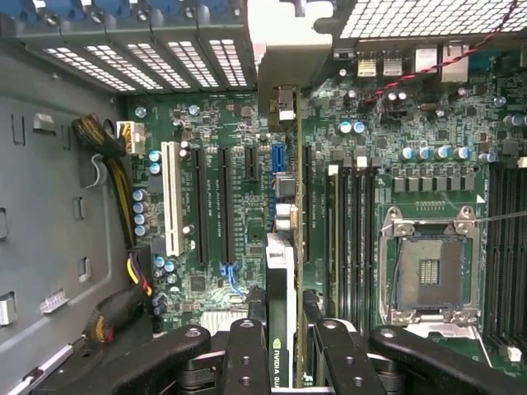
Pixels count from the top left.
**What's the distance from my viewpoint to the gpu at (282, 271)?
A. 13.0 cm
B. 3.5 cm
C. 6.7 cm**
A

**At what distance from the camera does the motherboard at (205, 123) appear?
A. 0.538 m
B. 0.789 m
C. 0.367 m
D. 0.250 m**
D

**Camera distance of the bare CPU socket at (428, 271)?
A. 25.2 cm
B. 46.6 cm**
A

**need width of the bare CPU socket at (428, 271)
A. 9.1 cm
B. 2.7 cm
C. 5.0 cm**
C

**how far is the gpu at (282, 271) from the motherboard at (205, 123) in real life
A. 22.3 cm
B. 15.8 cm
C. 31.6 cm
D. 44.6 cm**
B

